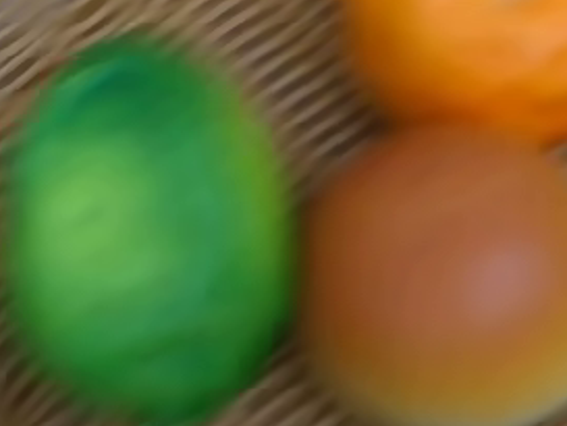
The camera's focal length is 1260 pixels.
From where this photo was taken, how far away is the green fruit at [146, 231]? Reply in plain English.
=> Measured from the camera, the green fruit at [146, 231] is 248 mm away.
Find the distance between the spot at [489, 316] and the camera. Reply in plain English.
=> The spot at [489, 316] lies at roughly 252 mm from the camera.
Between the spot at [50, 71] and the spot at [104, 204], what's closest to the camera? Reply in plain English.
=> Of the two, the spot at [50, 71] and the spot at [104, 204], the one nearest the camera is the spot at [104, 204].
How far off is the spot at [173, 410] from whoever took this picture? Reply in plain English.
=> The depth of the spot at [173, 410] is 258 mm.
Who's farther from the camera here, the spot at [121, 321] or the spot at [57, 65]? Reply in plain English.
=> Measured from the camera, the farther of the spot at [121, 321] and the spot at [57, 65] is the spot at [57, 65].
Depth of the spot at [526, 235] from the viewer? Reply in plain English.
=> The z-distance from the camera to the spot at [526, 235] is 257 mm.
